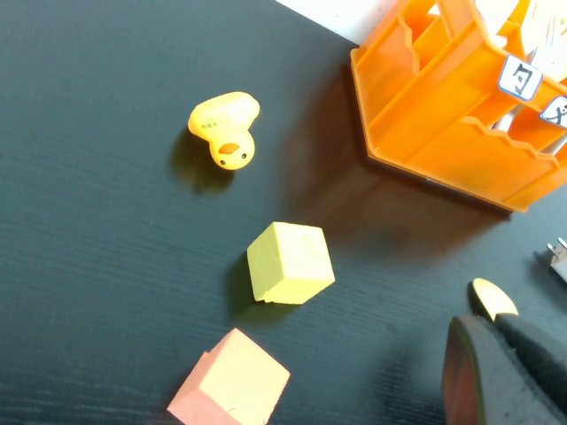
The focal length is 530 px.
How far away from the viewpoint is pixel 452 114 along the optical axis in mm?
425

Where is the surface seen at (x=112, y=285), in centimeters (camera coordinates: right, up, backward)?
(-8.8, -3.4, -28.1)

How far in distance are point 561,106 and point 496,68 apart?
0.081 meters

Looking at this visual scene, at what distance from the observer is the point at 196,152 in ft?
1.195

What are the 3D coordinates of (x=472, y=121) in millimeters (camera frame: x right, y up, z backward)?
(153, 79, -430)

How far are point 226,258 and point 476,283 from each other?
0.232 metres

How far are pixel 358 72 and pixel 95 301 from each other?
1.167ft

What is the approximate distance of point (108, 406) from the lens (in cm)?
24.8

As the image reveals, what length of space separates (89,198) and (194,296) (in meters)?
0.080

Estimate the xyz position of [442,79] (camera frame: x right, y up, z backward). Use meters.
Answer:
(0.120, 0.105, -0.401)

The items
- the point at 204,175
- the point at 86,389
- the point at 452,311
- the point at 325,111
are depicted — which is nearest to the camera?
the point at 86,389

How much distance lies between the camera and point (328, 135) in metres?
0.458

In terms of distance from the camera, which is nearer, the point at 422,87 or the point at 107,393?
the point at 107,393

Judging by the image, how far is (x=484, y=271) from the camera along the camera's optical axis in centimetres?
46.8

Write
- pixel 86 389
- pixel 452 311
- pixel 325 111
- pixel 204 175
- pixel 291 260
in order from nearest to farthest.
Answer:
pixel 86 389, pixel 291 260, pixel 204 175, pixel 452 311, pixel 325 111

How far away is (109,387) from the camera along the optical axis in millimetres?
253

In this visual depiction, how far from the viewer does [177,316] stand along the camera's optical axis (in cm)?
29.0

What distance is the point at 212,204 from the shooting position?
0.346m

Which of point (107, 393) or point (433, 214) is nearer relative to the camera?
point (107, 393)

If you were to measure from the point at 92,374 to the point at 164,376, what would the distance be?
35 mm

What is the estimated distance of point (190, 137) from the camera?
36.9cm

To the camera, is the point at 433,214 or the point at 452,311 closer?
the point at 452,311

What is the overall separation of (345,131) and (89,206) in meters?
0.252
